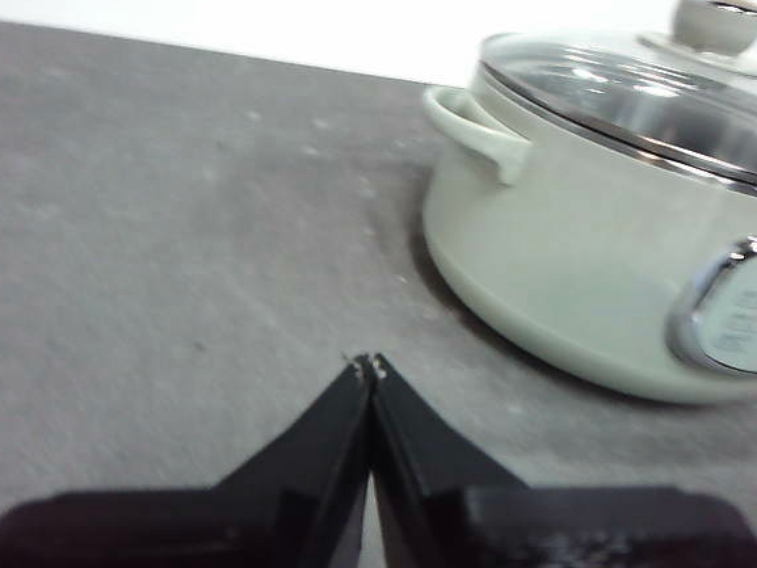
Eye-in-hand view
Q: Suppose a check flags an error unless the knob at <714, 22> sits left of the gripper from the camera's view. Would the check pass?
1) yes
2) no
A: 2) no
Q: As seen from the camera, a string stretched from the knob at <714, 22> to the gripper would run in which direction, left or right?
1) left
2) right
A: 1) left
